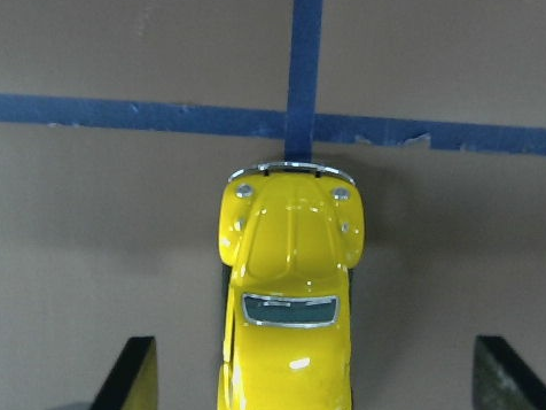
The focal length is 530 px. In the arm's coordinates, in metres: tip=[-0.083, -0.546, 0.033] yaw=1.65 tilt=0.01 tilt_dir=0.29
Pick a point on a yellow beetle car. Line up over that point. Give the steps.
Yellow beetle car: pixel (291, 340)
Where the gripper would land: (311, 350)
Gap right in the image ≈ -0.006 m
Gap up in the image ≈ 0.003 m
Image right, in the arm's axes = (cos(yaw), sin(yaw)) = (cos(1.65), sin(1.65)) = (-0.079, 0.997)
Image up, in the arm's axes = (-sin(yaw), cos(yaw)) = (-0.997, -0.079)
Move = gap right × image right + gap up × image up = -0.006 × (-0.079, 0.997) + 0.003 × (-0.997, -0.079) = (-0.003, -0.006) m
Target = tip + move = (-0.083, -0.546) + (-0.003, -0.006) = (-0.086, -0.552) m
Distance to move = √((-0.003)² + (-0.006)²) = 0.007 m
Lined up to begin with (within 0.02 m)? 0.007 < 0.02, so yes
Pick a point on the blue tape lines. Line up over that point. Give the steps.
Blue tape lines: pixel (309, 8)
Where the gripper would land: (311, 350)
Gap right in the image ≈ 0.002 m
Gap up in the image ≈ 0.105 m
Image right, in the arm's axes = (cos(yaw), sin(yaw)) = (cos(1.65), sin(1.65)) = (-0.079, 0.997)
Image up, in the arm's axes = (-sin(yaw), cos(yaw)) = (-0.997, -0.079)
Move = gap right × image right + gap up × image up = 0.002 × (-0.079, 0.997) + 0.105 × (-0.997, -0.079) = (-0.105, -0.006) m
Target = tip + move = (-0.083, -0.546) + (-0.105, -0.006) = (-0.188, -0.552) m
Distance to move = √((-0.105)² + (-0.006)²) = 0.105 m
Lined up to begin with (within 0.02 m)? 0.105 ≥ 0.02, so no
